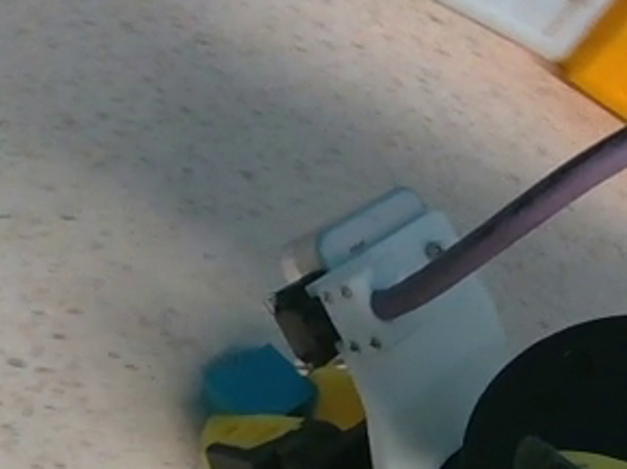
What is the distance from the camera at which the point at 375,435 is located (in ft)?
0.754

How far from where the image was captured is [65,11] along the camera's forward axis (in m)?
0.324

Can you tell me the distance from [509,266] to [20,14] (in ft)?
0.856

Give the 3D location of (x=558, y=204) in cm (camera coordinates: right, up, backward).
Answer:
(4.7, 0.6, -16.8)

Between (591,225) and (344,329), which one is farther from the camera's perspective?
(591,225)

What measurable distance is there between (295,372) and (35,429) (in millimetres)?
98

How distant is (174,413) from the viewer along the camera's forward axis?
326 mm

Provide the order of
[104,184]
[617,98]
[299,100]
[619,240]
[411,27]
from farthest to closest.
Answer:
[619,240], [617,98], [411,27], [299,100], [104,184]

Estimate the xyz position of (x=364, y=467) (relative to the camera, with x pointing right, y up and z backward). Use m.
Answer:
(0.014, -0.068, -0.253)

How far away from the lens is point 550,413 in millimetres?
160

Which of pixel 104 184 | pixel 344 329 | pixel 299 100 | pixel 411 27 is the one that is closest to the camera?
pixel 344 329

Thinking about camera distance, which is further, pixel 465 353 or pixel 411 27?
pixel 411 27

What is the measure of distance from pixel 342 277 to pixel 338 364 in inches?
1.14

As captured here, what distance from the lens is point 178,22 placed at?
350 millimetres

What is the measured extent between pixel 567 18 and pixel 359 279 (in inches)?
10.28

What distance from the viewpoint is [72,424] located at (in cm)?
30.4

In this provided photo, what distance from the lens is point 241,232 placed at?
0.353 metres

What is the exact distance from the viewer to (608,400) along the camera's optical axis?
0.514 feet

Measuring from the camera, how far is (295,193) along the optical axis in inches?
14.55

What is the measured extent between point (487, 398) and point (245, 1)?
0.827 ft

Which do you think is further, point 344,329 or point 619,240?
point 619,240

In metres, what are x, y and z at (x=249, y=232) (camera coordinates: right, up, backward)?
(-0.027, 0.001, -0.355)

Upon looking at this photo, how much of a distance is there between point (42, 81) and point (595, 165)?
0.223 metres
